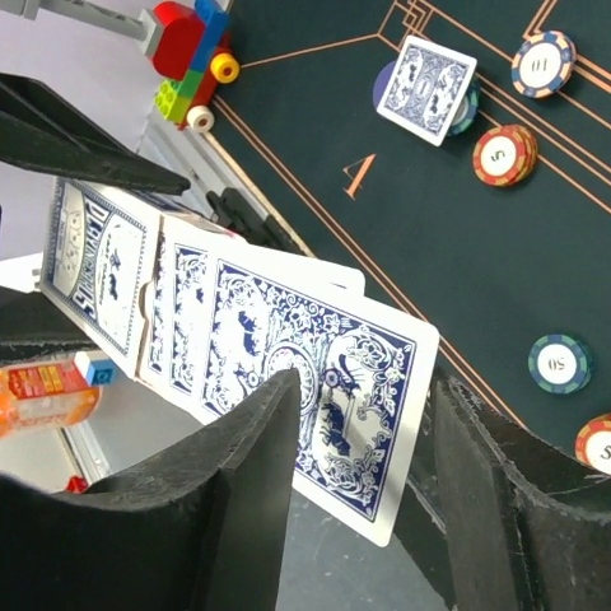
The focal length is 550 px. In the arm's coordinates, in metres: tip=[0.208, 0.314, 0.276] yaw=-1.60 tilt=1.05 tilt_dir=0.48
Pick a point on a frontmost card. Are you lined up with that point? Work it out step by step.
Frontmost card: pixel (326, 344)
Going straight down, the gripper lands at: (363, 410)
Gap right in the image ≈ -0.011 m
Gap up in the image ≈ 0.018 m
Image right, in the arm's axes = (cos(yaw), sin(yaw)) = (cos(-1.60), sin(-1.60)) = (-0.029, -1.000)
Image up, in the arm's axes = (-sin(yaw), cos(yaw)) = (1.000, -0.029)
Move = gap right × image right + gap up × image up = -0.011 × (-0.029, -1.000) + 0.018 × (1.000, -0.029) = (0.018, 0.010) m
New position = tip + move = (0.208, 0.314) + (0.018, 0.010) = (0.226, 0.324) m
Length of the move = √(0.018² + 0.010²) = 0.021 m
Lined up (within 0.02 m)? 0.021 ≥ 0.02, so no
